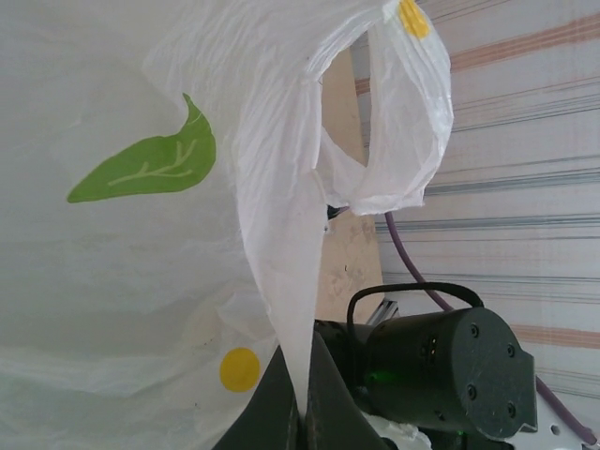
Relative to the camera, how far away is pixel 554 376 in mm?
697

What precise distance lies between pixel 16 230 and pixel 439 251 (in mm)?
705

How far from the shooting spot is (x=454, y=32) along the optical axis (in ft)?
2.06

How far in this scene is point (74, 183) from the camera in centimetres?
23.9

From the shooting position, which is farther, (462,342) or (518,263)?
(518,263)

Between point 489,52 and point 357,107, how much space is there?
23.4cm

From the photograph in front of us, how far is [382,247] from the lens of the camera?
808 millimetres

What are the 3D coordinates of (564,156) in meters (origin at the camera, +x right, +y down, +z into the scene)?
(0.443, -0.110, 0.596)

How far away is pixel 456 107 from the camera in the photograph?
2.160 feet

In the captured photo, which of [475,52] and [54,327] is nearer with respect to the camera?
[54,327]

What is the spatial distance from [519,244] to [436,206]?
16.1cm

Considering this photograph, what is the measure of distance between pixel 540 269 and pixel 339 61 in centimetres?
51.9

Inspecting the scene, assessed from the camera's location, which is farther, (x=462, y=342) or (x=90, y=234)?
(x=90, y=234)

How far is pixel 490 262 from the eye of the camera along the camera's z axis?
0.70 meters

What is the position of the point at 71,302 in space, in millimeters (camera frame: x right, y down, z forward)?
(-142, 50, 228)

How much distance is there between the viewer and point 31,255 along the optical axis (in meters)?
0.22

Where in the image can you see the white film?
(141,281)

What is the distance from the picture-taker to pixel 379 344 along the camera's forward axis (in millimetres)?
195
